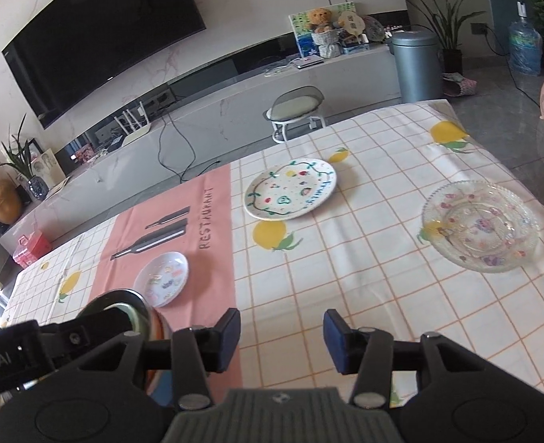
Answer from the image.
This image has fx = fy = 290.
> How far is the spot at pixel [72, 215] from where the picture was taken in centimeters? No need to be exact.
165 cm
> So how far away from us is the spot at pixel [153, 74] in this picture in centimeters? No need to be exact.
145 cm
> How far away from the viewer does the spot at pixel [229, 116] sit in centimeters? No need to be exact.
144 cm
> The spot at pixel [289, 231] is how far from the camera in centimeters? No need to be exact.
38 cm
> How much distance separates the camera from the spot at pixel [191, 91] in centimeters? No need to be exact.
157 cm
> What is the distance between the camera and the spot at pixel [391, 140] in centimeters? No need to be exact.
46 cm
> If I'm looking through this camera, how far away is the spot at pixel [326, 165] in centimeters? No need to be exact.
44 cm
> How far is the spot at pixel [153, 74] located from the spot at pixel [191, 91] in centimeters? No need to be exact.
25 cm
